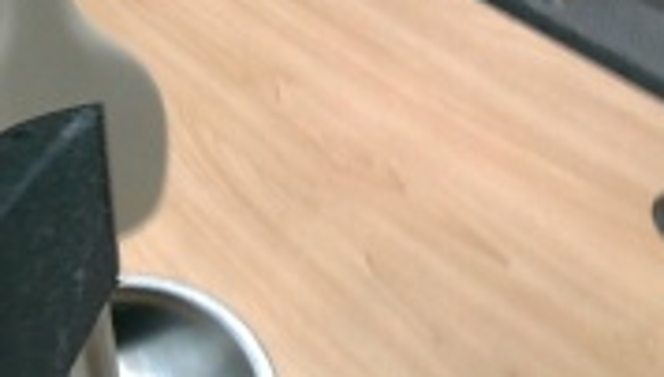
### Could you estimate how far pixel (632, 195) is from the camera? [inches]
about 18.2 inches

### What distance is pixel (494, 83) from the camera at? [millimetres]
about 520 millimetres

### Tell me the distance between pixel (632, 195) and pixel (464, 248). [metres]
about 0.112 metres

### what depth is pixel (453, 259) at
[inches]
about 16.7 inches

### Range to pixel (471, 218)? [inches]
about 17.4 inches

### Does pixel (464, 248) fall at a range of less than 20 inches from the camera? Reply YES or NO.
YES

